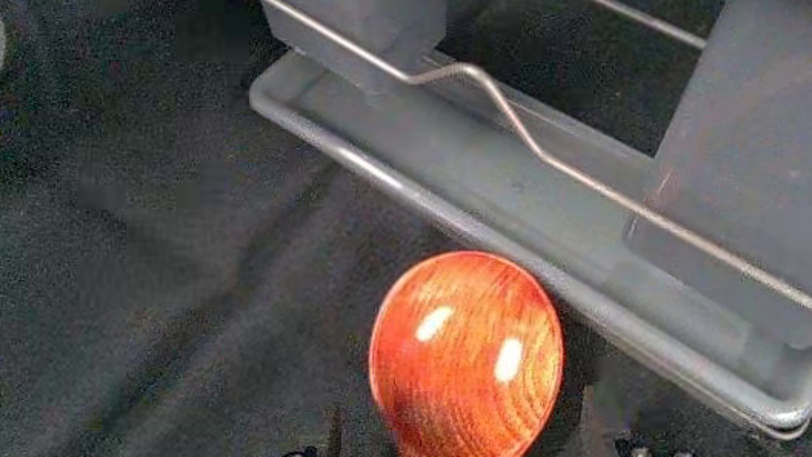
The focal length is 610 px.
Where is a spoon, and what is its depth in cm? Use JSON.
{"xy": [468, 353], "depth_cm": 19.5}
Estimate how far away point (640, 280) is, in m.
0.209
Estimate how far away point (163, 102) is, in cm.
27.7
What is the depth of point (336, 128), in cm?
25.3
